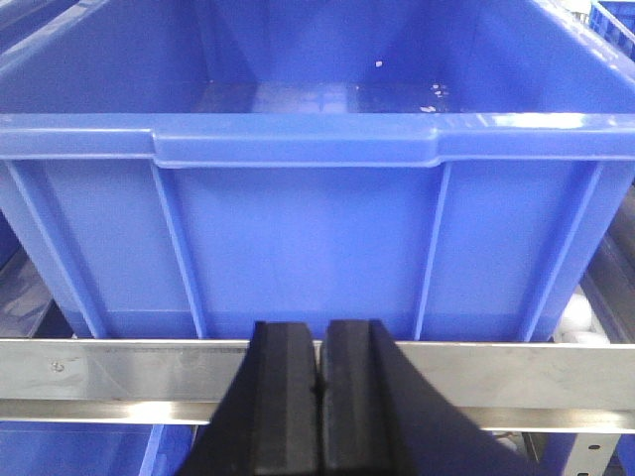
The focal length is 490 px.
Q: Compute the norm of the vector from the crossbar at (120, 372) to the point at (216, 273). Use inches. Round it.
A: approximately 4 inches
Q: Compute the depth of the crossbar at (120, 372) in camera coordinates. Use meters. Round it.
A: approximately 0.33 meters
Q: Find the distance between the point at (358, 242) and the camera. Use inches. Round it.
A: approximately 11 inches
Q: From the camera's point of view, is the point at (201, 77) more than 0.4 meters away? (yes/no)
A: yes
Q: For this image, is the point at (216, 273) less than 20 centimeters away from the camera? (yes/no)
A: no
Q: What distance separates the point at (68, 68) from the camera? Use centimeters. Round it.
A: approximately 33 centimeters
